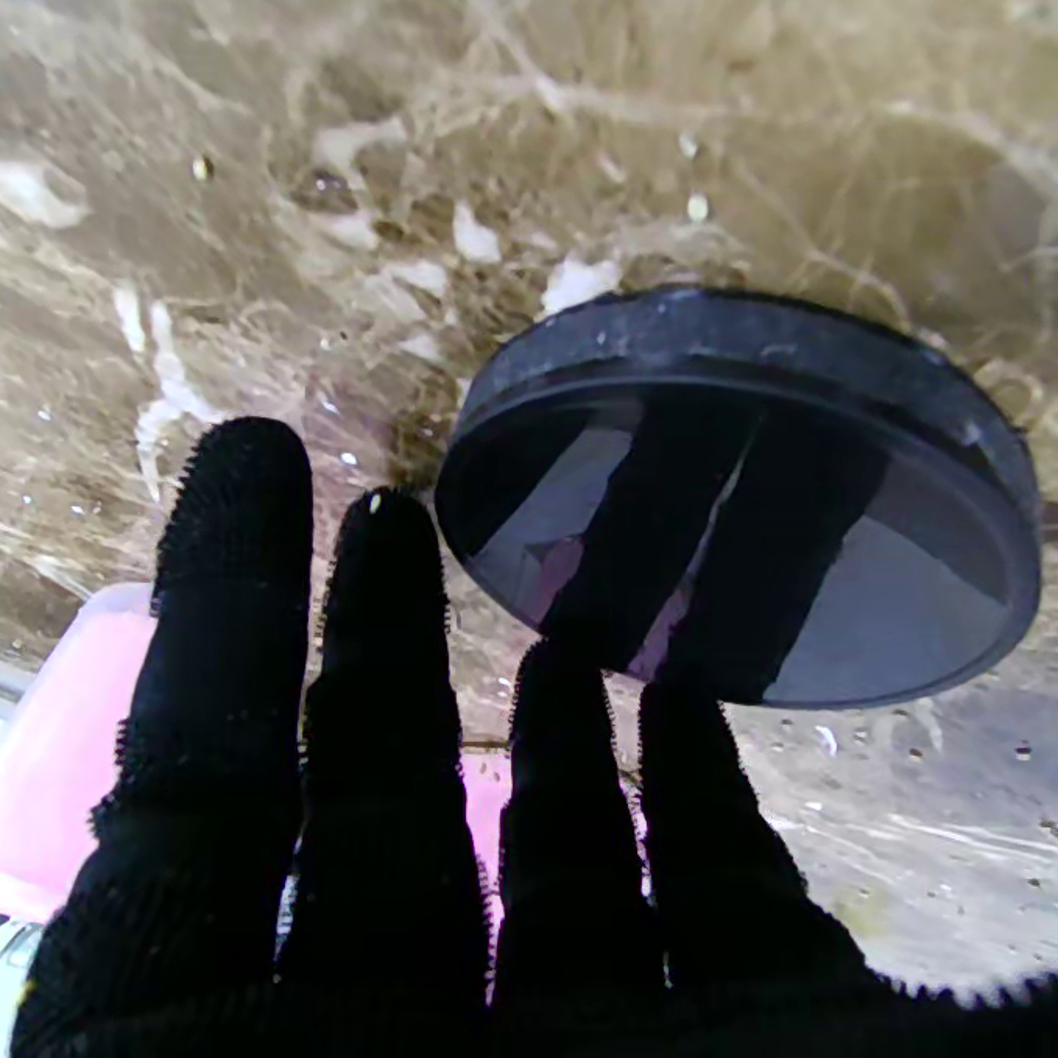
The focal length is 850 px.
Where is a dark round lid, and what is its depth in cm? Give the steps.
Location: (740, 507)
Opposite edges: (457, 429), (1038, 566)
Span in pixels = sqrt((1038 - 457)^2 + (566 - 429)^2) = 597 px
Real span: about 7.6 cm
Depth = focal length * real span / span in pixels = 850 * 7.6 / 597 = 10.8 cm
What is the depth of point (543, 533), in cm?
12.5
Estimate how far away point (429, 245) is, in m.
0.109
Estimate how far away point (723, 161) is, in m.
0.089
